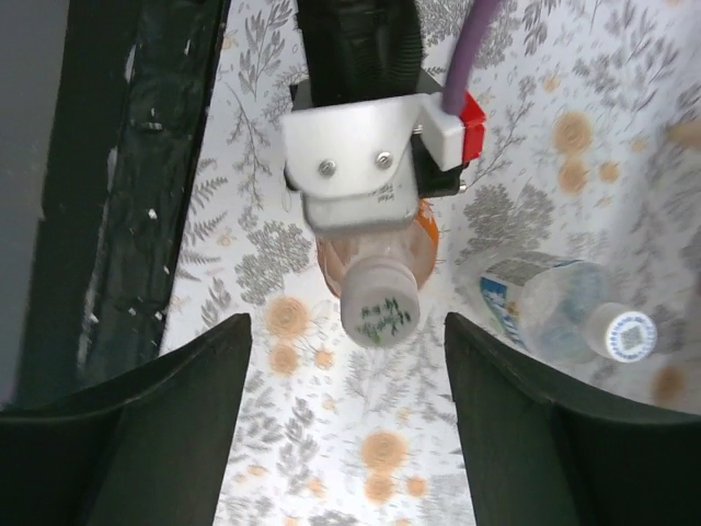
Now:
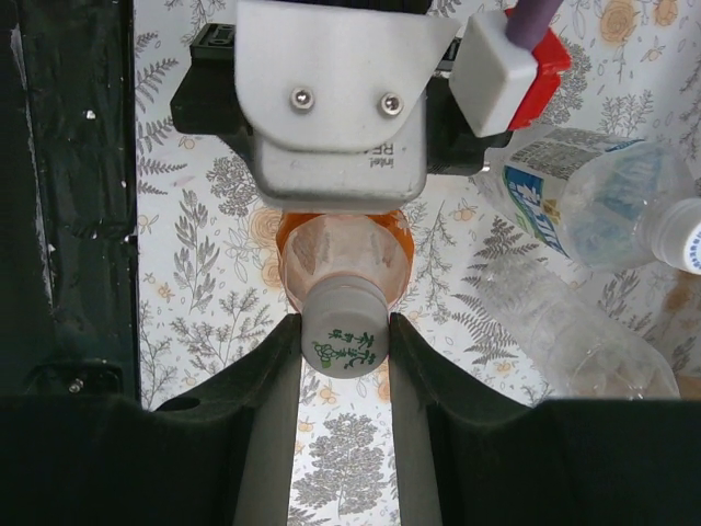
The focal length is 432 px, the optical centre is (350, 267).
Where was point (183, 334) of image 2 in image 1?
hidden
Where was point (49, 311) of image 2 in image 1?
[77, 375]
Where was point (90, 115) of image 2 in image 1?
[151, 213]
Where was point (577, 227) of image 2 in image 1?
[532, 325]
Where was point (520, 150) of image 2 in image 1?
[493, 265]
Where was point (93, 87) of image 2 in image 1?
[159, 193]
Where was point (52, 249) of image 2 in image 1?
[94, 319]
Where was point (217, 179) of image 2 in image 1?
[243, 271]
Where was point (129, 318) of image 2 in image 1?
hidden
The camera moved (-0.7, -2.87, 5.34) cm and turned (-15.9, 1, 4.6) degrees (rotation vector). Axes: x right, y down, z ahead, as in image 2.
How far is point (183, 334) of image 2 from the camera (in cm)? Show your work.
Same point in image 1: hidden, so can't triangulate
Depth: about 38.6 cm
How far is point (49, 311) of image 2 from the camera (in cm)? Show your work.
Same point in image 1: (77, 375)
Lens distortion: small
Corrected for the turn = (77, 375) rotated by (15.9, -1, -4.6) degrees = (81, 275)
Disparity in y = 275 - 311 = -36 px
Pixels from centre = 275 - 267 = 8 px
Depth = (focal length * move down - pixels from centre * move ahead) / disparity = (432 * (-2.87) - 8 * 5.34) / (-36) = (-1239.84 - 42.72) / (-36) = -1282.56 / (-36) = 35.6 cm
